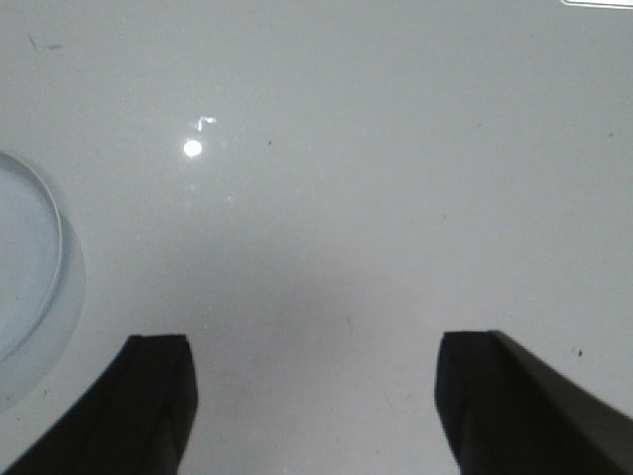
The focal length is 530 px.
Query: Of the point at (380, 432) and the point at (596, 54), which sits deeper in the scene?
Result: The farther one is the point at (596, 54).
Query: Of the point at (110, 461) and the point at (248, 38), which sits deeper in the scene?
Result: The farther one is the point at (248, 38).
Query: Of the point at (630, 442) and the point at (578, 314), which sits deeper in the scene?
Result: The farther one is the point at (578, 314).
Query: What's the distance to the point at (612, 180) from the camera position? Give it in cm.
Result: Somewhere near 39.9 cm.
